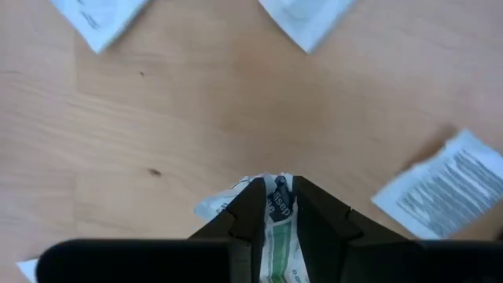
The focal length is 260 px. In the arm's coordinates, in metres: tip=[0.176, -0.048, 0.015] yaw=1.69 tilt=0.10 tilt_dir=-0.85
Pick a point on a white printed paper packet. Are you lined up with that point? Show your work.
White printed paper packet: pixel (441, 195)
Where the gripper would land: (276, 183)
Offset right in the picture ≈ 0.086 m
Offset up in the picture ≈ -0.015 m
Picture right, in the arm's axes = (cos(yaw), sin(yaw)) = (cos(1.69), sin(1.69)) = (-0.119, 0.993)
Picture up, in the arm's axes = (-sin(yaw), cos(yaw)) = (-0.993, -0.119)
Move = offset right × picture right + offset up × picture up = 0.086 × (-0.119, 0.993) + (-0.015) × (-0.993, -0.119) = (0.005, 0.087) m
New position = tip + move = (0.176, -0.048) + (0.005, 0.087) = (0.181, 0.039) m
Distance to move = √(0.005² + 0.087²) = 0.087 m
Lined up (within 0.02 m)? 0.087 ≥ 0.02, so no
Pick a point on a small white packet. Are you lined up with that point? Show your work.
Small white packet: pixel (306, 18)
Where the gripper would land: (276, 183)
Offset right in the picture ≈ 0.009 m
Offset up in the picture ≈ 0.066 m
Picture right, in the arm's axes = (cos(yaw), sin(yaw)) = (cos(1.69), sin(1.69)) = (-0.119, 0.993)
Picture up, in the arm's axes = (-sin(yaw), cos(yaw)) = (-0.993, -0.119)
Move = offset right × picture right + offset up × picture up = 0.009 × (-0.119, 0.993) + 0.066 × (-0.993, -0.119) = (-0.067, 0.001) m
New position = tip + move = (0.176, -0.048) + (-0.067, 0.001) = (0.109, -0.047) m
Distance to move = √((-0.067)² + 0.001²) = 0.067 m
Lined up (within 0.02 m)? 0.067 ≥ 0.02, so no
